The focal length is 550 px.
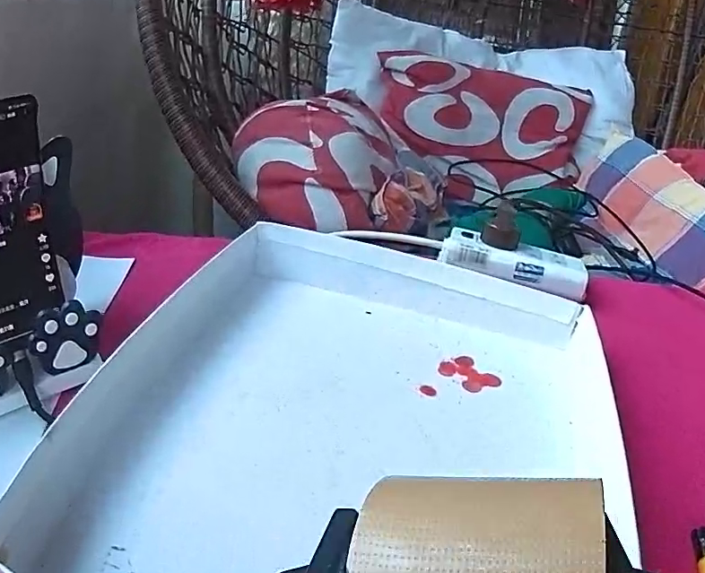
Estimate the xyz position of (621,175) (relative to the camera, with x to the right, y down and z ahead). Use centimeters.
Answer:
(38.2, -17.8, 73.4)

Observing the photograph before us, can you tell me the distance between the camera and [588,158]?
2.873 feet

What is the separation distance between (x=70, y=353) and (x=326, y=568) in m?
0.250

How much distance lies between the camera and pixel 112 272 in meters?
0.413

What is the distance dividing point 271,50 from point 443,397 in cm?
67.0

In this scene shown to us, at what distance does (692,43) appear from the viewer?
83.2 centimetres

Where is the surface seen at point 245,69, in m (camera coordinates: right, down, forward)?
(-0.160, -0.307, 0.730)

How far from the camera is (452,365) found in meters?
0.348

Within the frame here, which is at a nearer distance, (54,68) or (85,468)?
(85,468)

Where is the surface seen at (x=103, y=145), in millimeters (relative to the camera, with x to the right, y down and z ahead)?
(-362, -213, 724)

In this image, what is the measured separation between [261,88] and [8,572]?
722mm

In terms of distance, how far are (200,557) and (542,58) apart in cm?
103.0

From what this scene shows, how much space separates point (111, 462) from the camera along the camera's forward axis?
24.3cm

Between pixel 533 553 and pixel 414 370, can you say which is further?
pixel 414 370

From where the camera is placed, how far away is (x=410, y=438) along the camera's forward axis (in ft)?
0.928

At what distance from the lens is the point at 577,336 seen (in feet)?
1.192

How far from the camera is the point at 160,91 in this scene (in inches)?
17.98

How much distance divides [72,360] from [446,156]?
26.35 inches

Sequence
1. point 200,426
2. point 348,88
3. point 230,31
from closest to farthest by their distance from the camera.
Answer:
point 200,426 < point 230,31 < point 348,88

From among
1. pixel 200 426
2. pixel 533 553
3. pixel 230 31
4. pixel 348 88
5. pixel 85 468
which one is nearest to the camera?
pixel 533 553

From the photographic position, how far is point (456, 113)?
847mm

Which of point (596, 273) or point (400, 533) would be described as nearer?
point (400, 533)

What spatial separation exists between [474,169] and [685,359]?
51.8 cm
